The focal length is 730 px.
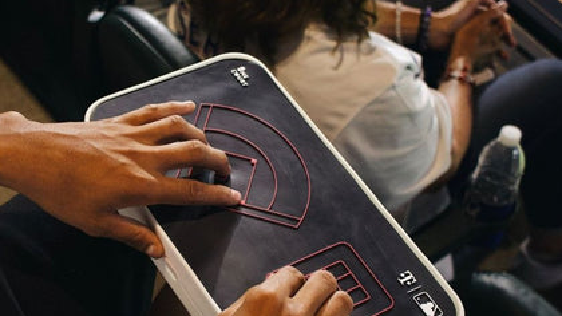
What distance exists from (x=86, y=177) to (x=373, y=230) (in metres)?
0.32

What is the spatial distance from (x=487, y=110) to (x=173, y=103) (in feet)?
2.64

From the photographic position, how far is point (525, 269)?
1.70 m

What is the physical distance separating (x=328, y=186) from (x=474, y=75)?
33.0 inches

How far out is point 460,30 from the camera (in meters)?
1.53

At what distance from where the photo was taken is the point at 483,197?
141 cm

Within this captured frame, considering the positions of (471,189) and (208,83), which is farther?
(471,189)

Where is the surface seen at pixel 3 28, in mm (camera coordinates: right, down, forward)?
(-699, -325, 1845)

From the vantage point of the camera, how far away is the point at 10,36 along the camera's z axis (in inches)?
72.2

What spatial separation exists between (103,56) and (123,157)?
379mm

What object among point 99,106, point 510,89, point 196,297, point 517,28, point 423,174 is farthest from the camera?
point 517,28

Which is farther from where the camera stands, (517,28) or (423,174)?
(517,28)

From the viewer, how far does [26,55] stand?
1799 mm

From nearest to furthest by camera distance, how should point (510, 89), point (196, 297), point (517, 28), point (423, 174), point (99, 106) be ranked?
1. point (196, 297)
2. point (99, 106)
3. point (423, 174)
4. point (510, 89)
5. point (517, 28)

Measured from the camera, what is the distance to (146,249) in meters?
0.79

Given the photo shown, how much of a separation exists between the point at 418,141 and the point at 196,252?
0.52 metres

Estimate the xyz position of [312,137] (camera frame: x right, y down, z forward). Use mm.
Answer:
(38, -25, 883)

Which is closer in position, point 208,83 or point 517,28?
point 208,83

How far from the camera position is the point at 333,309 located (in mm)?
703

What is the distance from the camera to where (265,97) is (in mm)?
924

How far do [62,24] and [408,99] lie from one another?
27.9 inches

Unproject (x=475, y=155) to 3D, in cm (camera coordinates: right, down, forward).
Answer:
(39, 0, 145)

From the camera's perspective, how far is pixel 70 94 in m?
1.61
